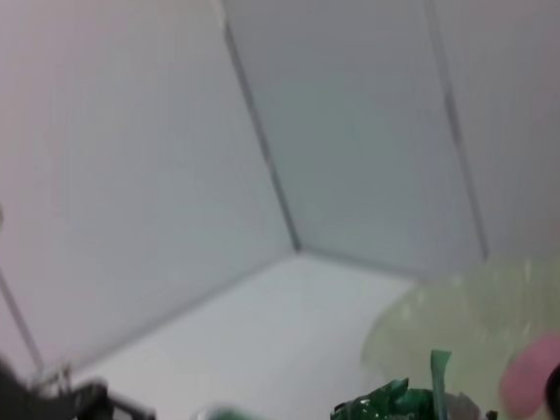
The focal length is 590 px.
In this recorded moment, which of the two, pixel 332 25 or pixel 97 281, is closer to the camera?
pixel 332 25

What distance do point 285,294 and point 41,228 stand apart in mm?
329

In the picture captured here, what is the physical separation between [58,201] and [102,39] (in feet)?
0.717

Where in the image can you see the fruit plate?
(466, 329)

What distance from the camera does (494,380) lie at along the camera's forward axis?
18.77 inches

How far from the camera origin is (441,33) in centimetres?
52.2

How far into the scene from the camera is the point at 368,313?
0.660 meters

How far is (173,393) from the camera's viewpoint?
0.641 metres

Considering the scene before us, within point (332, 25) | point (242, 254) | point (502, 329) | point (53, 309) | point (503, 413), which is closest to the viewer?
point (503, 413)

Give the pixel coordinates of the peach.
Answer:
[546,363]

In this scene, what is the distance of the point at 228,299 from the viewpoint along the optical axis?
0.834 metres

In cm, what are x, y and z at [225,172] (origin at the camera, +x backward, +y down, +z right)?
(-88.2, -5.6, -8.2)

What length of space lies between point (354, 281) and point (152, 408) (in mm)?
287

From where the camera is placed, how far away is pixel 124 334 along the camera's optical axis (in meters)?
0.835

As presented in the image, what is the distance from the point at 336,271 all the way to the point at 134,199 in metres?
0.296

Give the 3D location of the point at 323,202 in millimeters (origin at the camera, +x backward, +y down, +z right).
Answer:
(-825, -11, 62)

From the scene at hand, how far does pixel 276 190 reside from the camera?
0.924 m

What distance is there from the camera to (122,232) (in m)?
0.822

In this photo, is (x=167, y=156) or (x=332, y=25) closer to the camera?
(x=332, y=25)
